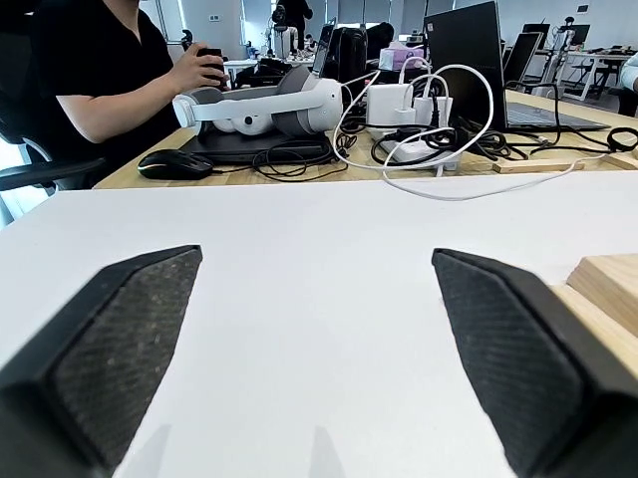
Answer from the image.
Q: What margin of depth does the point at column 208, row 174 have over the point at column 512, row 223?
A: 0.162m
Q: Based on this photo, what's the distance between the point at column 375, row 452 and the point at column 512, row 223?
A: 0.287m
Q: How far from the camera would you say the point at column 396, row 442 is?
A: 0.150m
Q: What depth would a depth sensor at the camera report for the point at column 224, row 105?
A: 0.528m
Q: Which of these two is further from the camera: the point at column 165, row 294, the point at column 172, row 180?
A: the point at column 172, row 180
